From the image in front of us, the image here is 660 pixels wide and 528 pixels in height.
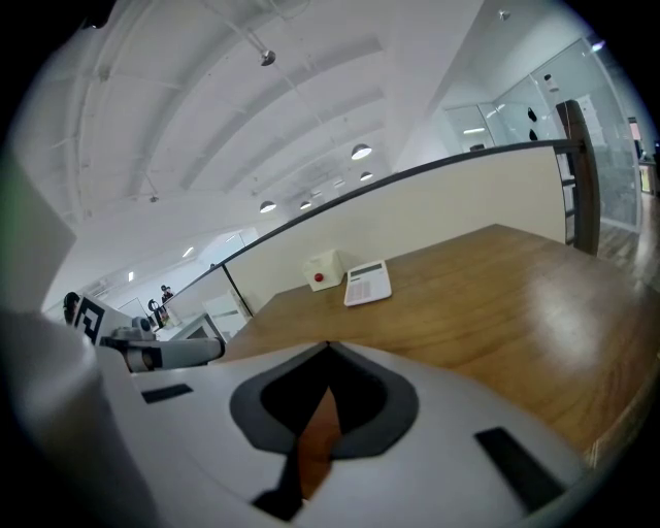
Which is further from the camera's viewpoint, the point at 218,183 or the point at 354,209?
the point at 218,183

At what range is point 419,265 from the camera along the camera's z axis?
409 mm

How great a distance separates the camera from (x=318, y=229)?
573 millimetres

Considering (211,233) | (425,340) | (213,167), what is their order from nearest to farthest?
(425,340) → (213,167) → (211,233)

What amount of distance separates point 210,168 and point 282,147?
1.838m

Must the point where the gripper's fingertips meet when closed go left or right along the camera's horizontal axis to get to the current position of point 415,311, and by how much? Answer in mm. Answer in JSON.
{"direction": "right", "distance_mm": 160}

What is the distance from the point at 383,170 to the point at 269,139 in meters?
3.295

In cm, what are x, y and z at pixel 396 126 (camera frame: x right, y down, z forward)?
(152.9, -328.0, 280.4)

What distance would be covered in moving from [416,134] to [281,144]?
3235mm

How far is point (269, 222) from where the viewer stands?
17.128 feet

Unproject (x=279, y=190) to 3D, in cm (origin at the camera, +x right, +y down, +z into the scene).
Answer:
(-166.7, -239.7, 459.1)

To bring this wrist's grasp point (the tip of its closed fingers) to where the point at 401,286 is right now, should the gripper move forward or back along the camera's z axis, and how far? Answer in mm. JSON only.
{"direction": "forward", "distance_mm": 251}

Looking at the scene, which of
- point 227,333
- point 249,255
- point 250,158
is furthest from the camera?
point 250,158

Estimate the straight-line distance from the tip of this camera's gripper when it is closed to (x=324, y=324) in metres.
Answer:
0.257

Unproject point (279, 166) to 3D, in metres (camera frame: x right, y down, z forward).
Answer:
(-1.457, -2.764, 3.836)

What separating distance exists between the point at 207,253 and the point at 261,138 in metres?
3.704

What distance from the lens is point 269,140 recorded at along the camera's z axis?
301.3cm

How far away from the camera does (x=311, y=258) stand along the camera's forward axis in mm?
619

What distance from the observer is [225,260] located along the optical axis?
0.758 m

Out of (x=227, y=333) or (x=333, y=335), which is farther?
(x=227, y=333)

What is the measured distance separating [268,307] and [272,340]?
25.8 centimetres

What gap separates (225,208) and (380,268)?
4993 mm

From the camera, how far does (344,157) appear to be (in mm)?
4030

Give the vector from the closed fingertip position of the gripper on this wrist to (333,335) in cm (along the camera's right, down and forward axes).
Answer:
(1.1, 9.1, 19.3)

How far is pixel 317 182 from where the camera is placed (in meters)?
4.604

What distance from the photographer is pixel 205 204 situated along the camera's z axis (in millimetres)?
3351

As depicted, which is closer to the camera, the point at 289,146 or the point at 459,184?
the point at 459,184
